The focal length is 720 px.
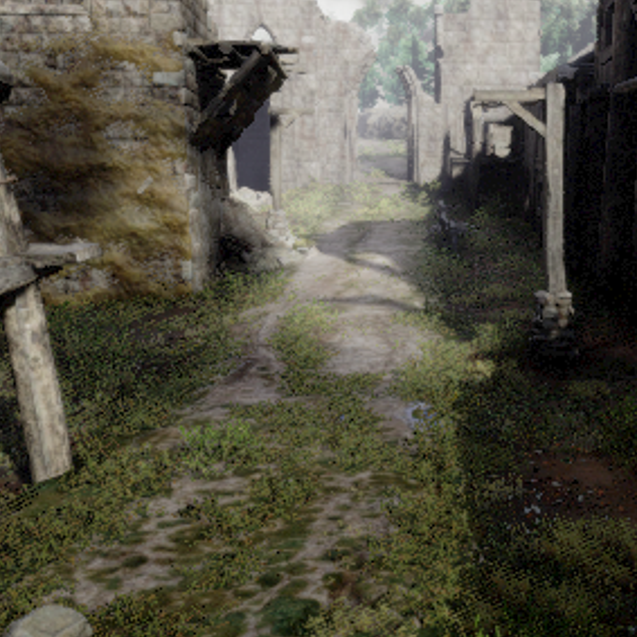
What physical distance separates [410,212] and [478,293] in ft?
47.1

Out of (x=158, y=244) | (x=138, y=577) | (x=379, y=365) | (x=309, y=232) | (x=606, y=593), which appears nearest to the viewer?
(x=606, y=593)

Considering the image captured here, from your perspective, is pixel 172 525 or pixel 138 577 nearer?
pixel 138 577

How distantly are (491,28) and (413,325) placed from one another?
3081 cm

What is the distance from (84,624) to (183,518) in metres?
1.98

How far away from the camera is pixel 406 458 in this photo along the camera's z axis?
875cm

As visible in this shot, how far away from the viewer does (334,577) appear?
21.4 feet

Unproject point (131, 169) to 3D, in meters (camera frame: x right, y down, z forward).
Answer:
(-4.29, -3.66, 18.34)

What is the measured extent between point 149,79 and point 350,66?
25.1m

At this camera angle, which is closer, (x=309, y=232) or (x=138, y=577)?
(x=138, y=577)

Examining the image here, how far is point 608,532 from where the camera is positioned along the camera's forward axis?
21.4 ft

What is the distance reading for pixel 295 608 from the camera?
6.17m

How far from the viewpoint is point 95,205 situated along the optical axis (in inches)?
730

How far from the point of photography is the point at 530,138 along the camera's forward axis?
2732cm

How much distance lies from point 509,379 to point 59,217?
39.6 feet

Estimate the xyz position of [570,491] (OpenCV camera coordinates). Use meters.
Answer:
(2.77, 1.88, 7.73)

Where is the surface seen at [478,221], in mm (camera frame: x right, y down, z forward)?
(6381, -3840, 27674)

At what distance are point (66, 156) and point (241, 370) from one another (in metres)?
8.73

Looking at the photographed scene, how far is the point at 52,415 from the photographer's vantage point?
30.9 feet

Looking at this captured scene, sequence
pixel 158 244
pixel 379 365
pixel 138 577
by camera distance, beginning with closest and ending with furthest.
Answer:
1. pixel 138 577
2. pixel 379 365
3. pixel 158 244

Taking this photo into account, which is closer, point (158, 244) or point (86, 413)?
point (86, 413)

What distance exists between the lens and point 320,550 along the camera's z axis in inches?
275

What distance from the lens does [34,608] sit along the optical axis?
643cm
